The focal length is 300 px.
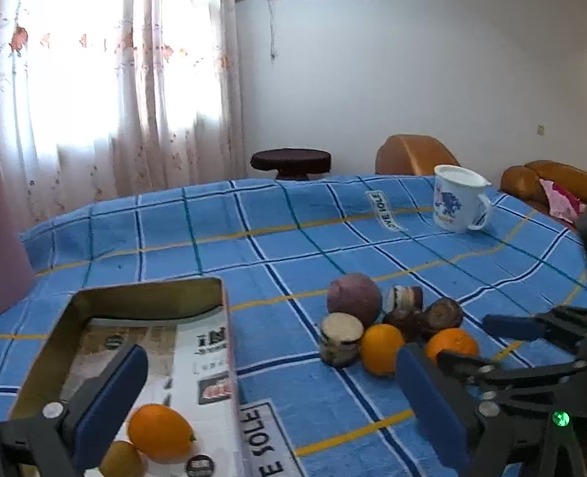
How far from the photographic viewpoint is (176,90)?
1541 millimetres

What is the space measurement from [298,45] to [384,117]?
95.3 cm

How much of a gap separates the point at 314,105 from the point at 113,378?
2.604m

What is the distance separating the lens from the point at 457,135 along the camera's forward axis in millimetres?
2237

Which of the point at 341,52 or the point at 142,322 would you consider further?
the point at 341,52

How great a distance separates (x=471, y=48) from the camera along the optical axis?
1.888m

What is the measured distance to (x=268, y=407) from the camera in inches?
7.07

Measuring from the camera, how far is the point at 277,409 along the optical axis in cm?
17.8

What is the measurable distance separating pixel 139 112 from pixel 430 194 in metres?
1.287

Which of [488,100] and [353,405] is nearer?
[353,405]

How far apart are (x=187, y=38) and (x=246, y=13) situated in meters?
0.925

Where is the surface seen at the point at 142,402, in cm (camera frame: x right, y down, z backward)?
(-10.8, 11.7, -17.2)

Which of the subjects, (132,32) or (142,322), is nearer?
(142,322)

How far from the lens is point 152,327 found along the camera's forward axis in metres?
0.245

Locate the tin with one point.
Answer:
(224, 317)

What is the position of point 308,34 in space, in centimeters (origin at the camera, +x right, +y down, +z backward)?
(16.5, -174.0, -212.5)

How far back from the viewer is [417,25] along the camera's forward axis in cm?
191.6

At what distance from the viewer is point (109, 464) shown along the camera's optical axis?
0.105 m
